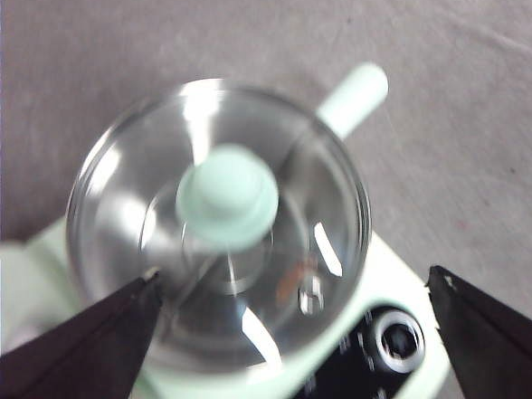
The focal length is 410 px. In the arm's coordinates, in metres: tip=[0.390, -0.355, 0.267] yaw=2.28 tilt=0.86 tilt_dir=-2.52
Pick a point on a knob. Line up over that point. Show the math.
Knob: at (227, 195)
Going straight down, the gripper lands at: (279, 333)
Error right in the image ≈ -0.027 m
Error up in the image ≈ 0.048 m
Image right, in the arm's axes = (cos(yaw), sin(yaw)) = (cos(2.28), sin(2.28)) = (-0.651, 0.759)
Image up, in the arm's axes = (-sin(yaw), cos(yaw)) = (-0.759, -0.651)
Move = error right × image right + error up × image up = -0.027 × (-0.651, 0.759) + 0.048 × (-0.759, -0.651) = (-0.019, -0.052) m
Goal = tip + move = (0.390, -0.355) + (-0.019, -0.052) = (0.371, -0.407) m
Length of the move = √((-0.019)² + (-0.052)²) = 0.055 m
Lined up before the move (within 0.02 m)? 0.055 ≥ 0.02, so no
